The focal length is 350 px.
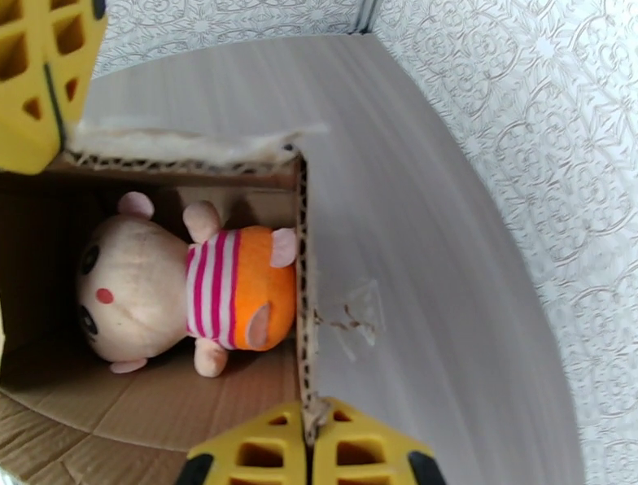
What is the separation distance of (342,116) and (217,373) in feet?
1.210

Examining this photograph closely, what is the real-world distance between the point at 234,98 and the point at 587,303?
0.545 m

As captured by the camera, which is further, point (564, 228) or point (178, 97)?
point (178, 97)

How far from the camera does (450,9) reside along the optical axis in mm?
397

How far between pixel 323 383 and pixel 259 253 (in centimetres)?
17.8

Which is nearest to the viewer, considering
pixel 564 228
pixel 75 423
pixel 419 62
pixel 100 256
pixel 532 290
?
pixel 75 423

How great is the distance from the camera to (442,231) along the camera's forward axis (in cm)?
39.4

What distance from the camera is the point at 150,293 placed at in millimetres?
162

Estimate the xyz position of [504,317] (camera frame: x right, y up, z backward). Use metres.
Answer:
(0.225, -0.091, -0.362)

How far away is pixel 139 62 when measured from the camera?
19.50 inches

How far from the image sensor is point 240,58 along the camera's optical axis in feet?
1.531

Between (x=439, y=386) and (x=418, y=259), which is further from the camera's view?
(x=418, y=259)

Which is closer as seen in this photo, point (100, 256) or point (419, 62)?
point (100, 256)

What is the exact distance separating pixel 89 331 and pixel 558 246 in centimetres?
49.5

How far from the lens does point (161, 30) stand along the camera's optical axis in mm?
459

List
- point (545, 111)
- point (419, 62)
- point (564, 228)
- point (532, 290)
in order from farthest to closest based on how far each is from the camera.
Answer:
point (419, 62), point (532, 290), point (564, 228), point (545, 111)

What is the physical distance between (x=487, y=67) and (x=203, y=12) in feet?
1.546

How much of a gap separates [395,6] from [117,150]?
24.90 inches

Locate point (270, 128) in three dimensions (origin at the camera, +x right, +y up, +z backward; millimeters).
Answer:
(-60, 142, -411)

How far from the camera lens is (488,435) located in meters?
0.297

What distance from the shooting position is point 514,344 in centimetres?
35.0

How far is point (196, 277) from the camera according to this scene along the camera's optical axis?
17.3cm

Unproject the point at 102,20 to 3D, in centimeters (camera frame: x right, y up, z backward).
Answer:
(-5.8, 6.0, -6.1)
